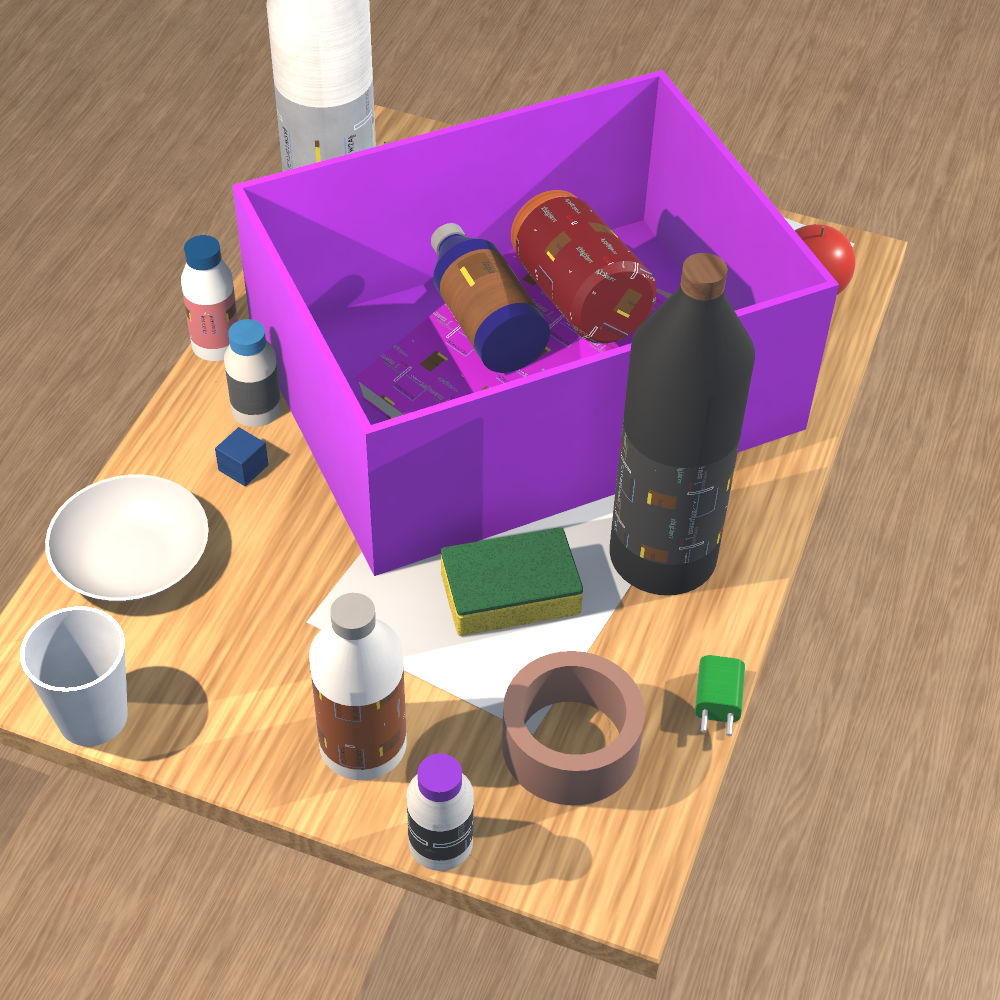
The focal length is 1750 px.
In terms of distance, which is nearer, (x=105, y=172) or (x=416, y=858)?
(x=416, y=858)

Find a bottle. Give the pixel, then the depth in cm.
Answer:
(208, 297), 148.9 cm

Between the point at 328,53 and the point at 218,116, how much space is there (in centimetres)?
184.7

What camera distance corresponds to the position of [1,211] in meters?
3.086

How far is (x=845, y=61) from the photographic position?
3.411m

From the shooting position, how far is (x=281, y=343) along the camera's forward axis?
4.775 feet

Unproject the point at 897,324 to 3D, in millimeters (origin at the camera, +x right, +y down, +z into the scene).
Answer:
(670, -296, 2946)

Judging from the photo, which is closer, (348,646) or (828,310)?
(348,646)

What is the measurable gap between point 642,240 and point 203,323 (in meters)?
0.427

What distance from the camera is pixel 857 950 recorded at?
7.281 ft

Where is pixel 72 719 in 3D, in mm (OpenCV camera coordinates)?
(-307, 158, 1255)

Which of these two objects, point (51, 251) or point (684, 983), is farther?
point (51, 251)

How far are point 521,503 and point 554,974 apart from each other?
98.1cm

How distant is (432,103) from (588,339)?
1980mm

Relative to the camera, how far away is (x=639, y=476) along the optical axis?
130.0cm

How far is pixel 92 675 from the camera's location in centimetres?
131.1

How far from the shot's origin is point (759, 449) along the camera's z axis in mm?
1493

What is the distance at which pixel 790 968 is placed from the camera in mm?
2202
